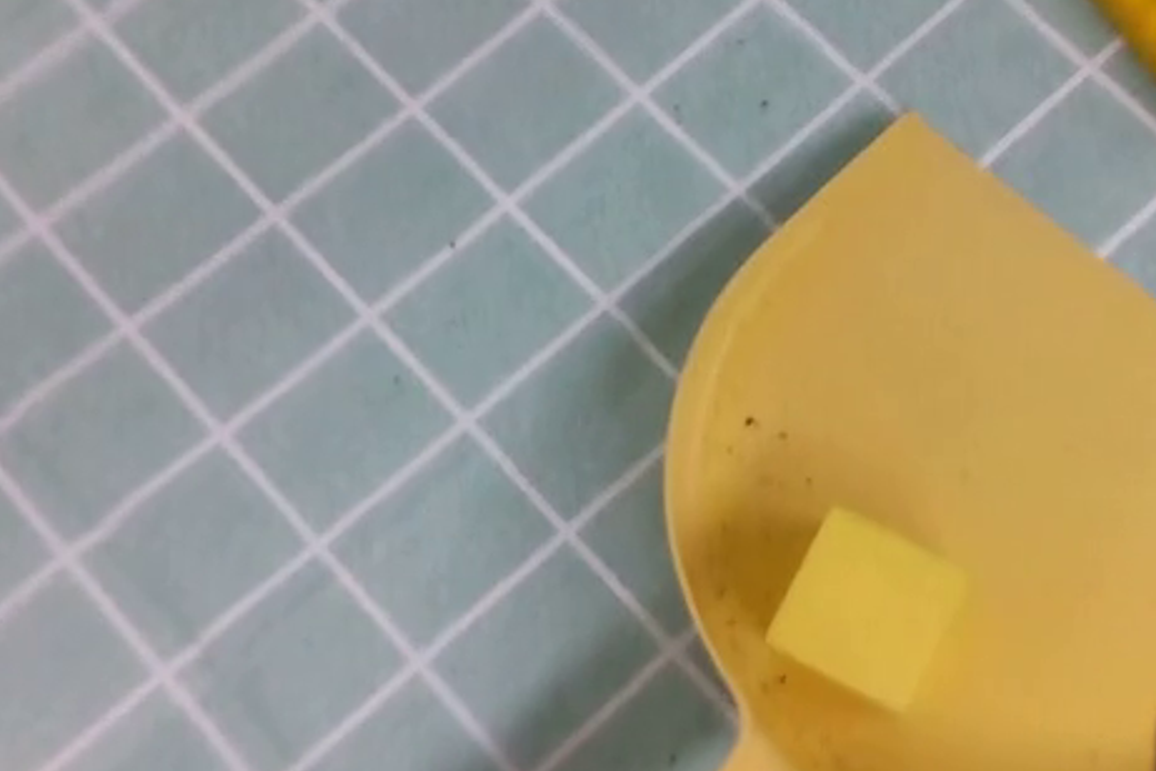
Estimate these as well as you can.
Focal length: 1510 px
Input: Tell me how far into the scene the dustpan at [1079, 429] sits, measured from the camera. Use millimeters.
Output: 393 millimeters
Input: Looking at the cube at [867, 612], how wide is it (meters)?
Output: 0.04 meters
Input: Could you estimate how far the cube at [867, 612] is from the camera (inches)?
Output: 14 inches
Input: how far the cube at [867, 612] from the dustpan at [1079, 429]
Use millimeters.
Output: 78 millimeters
